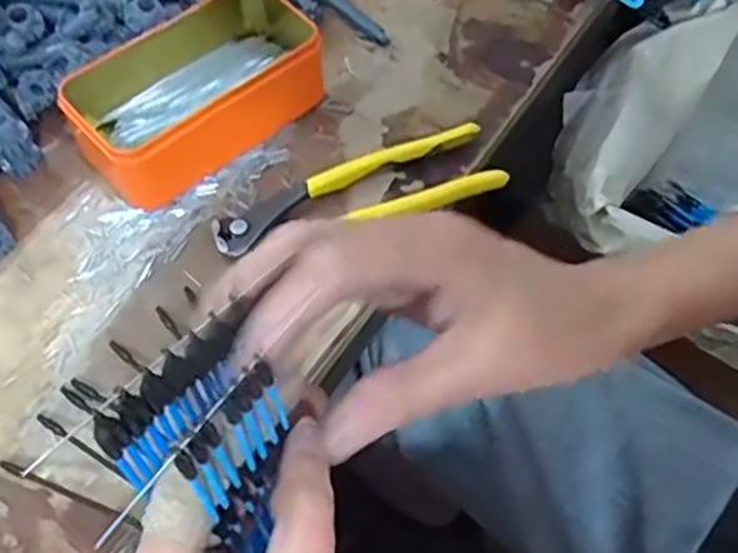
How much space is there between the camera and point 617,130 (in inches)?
20.21

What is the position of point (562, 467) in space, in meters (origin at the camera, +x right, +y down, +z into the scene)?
(0.115, 0.114, 0.446)

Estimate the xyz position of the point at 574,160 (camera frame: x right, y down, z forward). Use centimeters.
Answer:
(14.1, -7.9, 51.2)

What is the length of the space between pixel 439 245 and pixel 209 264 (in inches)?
7.72

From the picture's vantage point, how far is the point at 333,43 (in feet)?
1.604

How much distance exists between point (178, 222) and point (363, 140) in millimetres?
120

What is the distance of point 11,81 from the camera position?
1.449 feet

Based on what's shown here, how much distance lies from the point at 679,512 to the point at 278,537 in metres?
0.299

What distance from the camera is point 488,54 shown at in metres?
0.484

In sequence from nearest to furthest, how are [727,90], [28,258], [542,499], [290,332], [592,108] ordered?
[290,332]
[28,258]
[542,499]
[592,108]
[727,90]

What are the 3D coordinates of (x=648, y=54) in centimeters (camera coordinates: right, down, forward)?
(19.8, -15.7, 53.0)

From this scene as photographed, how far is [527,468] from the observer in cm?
45.5

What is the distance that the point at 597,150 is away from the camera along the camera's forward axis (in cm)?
50.3

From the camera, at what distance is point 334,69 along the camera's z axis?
47.9 cm

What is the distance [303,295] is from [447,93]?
0.930ft

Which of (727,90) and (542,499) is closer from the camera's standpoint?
(542,499)

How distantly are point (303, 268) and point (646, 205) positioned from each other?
716 mm

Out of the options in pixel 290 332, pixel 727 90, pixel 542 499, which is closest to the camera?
pixel 290 332

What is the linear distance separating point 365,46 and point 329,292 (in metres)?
0.309

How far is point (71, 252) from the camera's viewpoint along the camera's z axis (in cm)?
41.4

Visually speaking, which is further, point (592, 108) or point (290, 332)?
point (592, 108)

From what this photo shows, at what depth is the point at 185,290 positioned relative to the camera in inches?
15.78

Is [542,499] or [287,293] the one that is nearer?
[287,293]
